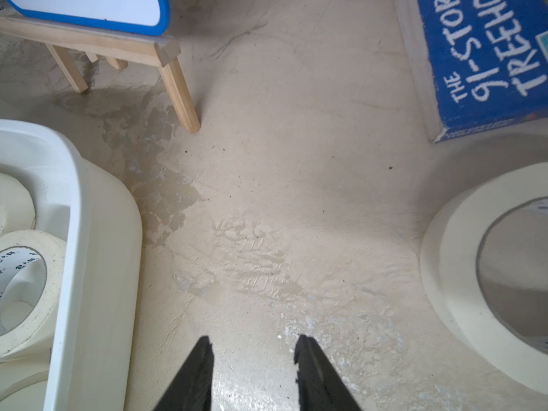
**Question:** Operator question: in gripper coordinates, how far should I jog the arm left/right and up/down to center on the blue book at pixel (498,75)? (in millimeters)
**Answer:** right by 156, up by 93

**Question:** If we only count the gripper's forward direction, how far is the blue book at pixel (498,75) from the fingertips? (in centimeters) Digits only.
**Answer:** 11.7

